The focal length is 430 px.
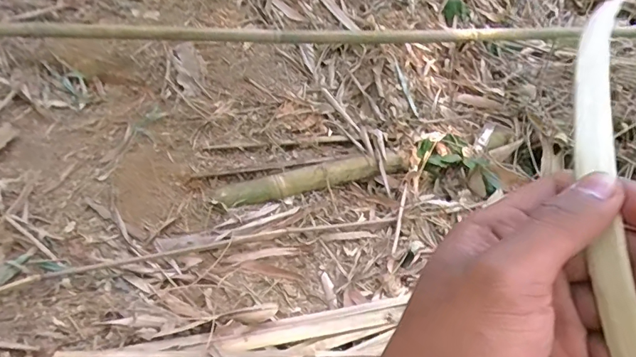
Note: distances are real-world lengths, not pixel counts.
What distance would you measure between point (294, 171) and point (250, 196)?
13.2cm

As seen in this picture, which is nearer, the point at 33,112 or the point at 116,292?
the point at 116,292

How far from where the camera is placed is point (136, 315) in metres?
0.766

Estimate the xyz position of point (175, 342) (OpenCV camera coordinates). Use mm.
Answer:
(-254, 292, 774)

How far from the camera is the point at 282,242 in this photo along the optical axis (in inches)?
40.87

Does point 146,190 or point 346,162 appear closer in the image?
point 146,190

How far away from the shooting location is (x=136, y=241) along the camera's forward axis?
3.064 feet

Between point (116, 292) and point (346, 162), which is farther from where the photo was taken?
point (346, 162)

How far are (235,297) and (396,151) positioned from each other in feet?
1.939

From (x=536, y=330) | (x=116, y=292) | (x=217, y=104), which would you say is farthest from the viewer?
(x=217, y=104)

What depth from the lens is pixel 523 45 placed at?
1.569 m

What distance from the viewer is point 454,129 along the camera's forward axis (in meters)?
1.275

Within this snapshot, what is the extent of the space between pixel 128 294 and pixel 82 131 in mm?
510

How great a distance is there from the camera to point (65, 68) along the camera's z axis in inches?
48.65

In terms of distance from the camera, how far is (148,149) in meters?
1.086

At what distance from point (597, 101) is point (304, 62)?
117.1 cm

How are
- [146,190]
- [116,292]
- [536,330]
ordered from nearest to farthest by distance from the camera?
[536,330]
[116,292]
[146,190]

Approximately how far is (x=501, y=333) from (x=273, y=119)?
3.538 ft

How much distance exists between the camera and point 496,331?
0.433 ft

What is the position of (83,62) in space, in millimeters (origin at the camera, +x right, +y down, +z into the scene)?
(-652, -321, 1209)

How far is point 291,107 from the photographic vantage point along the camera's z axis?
1.219 m

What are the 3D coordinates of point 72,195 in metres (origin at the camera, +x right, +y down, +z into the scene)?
(-0.560, 0.040, 0.994)

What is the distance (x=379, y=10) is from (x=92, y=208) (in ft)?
3.443
